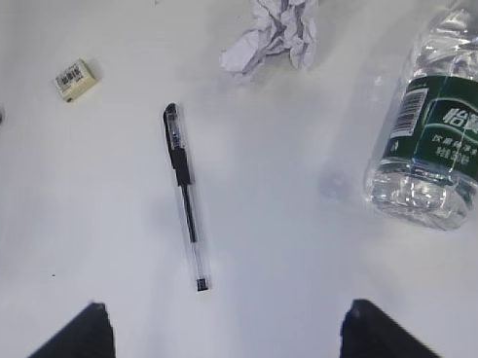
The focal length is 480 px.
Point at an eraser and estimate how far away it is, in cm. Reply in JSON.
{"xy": [76, 80], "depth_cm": 40.6}
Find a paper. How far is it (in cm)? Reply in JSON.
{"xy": [275, 33], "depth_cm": 33.8}
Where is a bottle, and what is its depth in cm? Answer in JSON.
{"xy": [440, 127], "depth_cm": 28.0}
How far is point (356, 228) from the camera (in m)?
0.341
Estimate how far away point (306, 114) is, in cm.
36.3
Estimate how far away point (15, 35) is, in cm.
44.5
